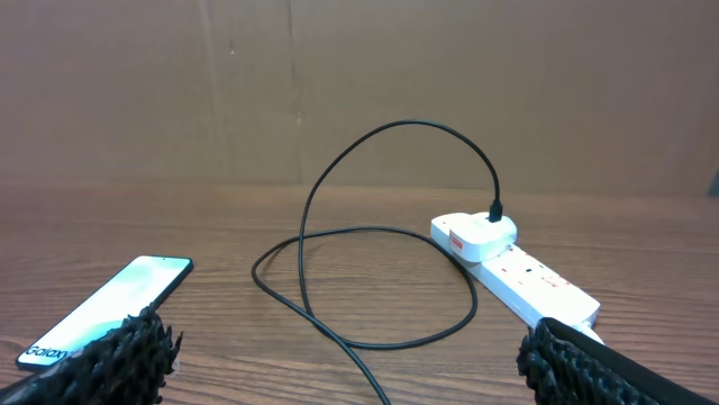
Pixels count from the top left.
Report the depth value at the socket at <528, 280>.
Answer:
35.4cm
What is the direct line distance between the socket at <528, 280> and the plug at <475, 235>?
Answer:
6.6cm
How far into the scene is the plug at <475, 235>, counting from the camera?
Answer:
38.3cm
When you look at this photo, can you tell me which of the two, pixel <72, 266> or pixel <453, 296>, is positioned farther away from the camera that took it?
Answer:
Pixel <72, 266>
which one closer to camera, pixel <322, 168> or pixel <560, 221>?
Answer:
Pixel <560, 221>
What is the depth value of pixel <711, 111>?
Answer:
52.9cm
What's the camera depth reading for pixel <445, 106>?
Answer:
57.1cm
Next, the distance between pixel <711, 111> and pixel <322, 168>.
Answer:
59.2cm
